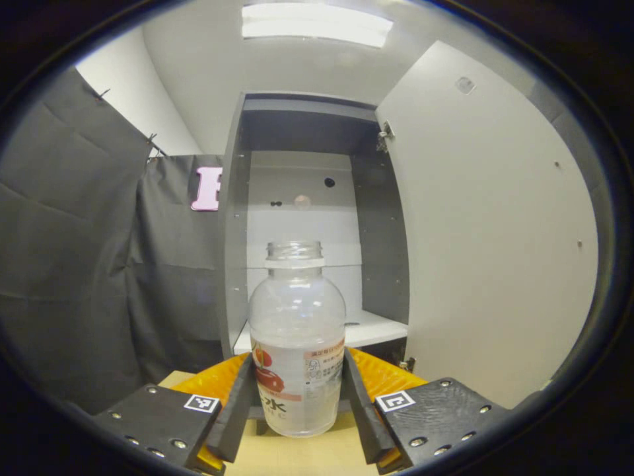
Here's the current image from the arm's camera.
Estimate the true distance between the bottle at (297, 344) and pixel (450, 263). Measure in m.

~0.315 m

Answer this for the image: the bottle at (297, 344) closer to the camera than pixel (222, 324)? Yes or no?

yes

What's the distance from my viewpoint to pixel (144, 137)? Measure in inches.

~38.8 in

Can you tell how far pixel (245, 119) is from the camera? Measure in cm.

~50.2 cm

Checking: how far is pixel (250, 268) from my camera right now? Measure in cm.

~62.3 cm

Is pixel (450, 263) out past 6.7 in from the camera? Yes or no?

yes

